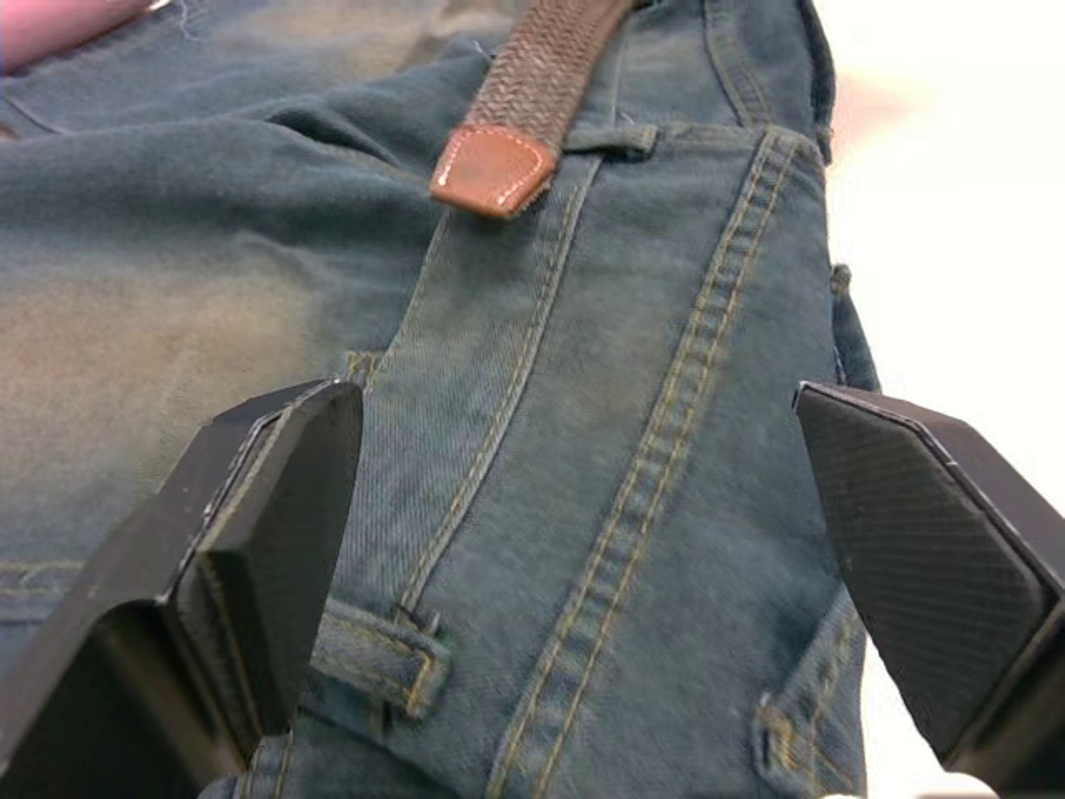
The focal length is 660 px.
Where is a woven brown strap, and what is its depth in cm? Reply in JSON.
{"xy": [501, 157], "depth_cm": 17.3}
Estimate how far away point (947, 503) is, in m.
0.068
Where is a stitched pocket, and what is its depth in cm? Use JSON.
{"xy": [807, 724], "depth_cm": 11.6}
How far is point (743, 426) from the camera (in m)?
0.148
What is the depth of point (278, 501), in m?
0.066
